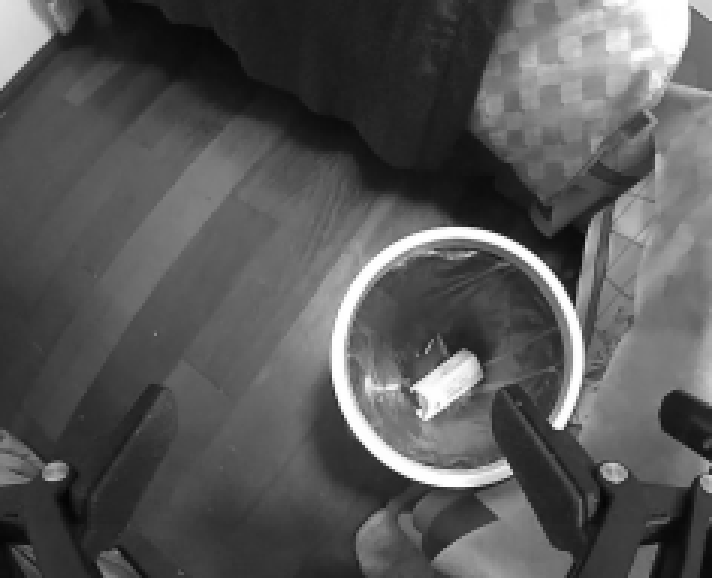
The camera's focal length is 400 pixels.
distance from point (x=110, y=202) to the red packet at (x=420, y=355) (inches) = 27.0
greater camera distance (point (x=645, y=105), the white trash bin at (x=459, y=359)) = white trash bin at (x=459, y=359)
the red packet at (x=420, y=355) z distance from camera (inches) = 23.3
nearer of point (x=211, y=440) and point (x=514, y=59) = point (x=514, y=59)
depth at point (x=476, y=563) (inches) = 8.8
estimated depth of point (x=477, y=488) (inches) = 13.9
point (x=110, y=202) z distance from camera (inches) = 27.9
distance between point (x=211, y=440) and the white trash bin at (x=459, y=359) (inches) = 16.1
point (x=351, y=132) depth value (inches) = 29.8
